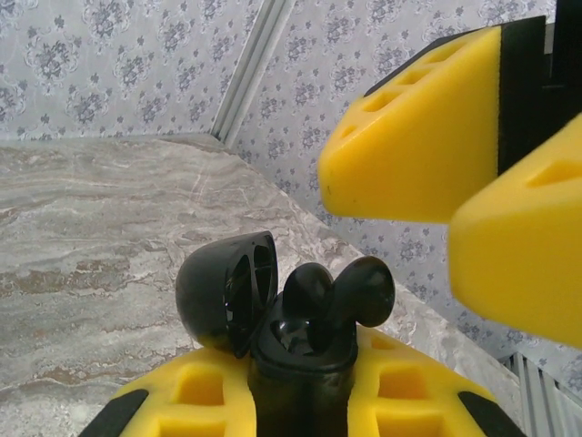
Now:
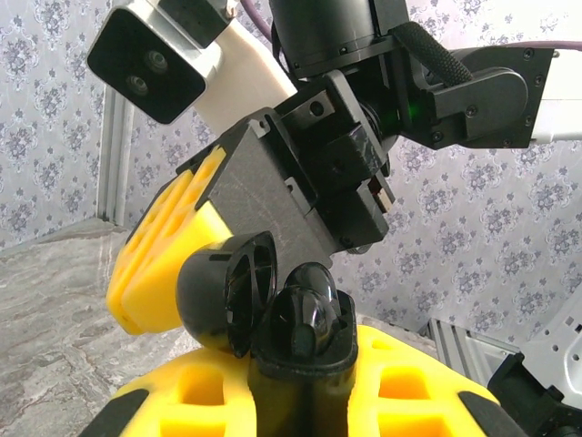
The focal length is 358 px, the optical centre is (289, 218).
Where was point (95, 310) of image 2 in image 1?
[198, 218]
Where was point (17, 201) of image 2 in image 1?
[154, 93]
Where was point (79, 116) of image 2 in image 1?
[230, 27]
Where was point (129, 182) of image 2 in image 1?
[250, 109]
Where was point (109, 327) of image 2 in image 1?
[208, 238]
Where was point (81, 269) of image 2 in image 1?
[191, 176]
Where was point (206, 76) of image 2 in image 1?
out of view
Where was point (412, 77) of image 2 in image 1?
out of view
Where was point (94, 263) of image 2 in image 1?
[203, 174]
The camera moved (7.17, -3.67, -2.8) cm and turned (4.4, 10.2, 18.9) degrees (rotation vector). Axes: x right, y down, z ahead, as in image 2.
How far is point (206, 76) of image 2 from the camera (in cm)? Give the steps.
Same point in image 1: out of view, so can't triangulate
Depth ≈ 12.7 cm
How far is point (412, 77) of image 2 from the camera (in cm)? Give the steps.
Same point in image 1: out of view, so can't triangulate
Depth ≈ 17.5 cm
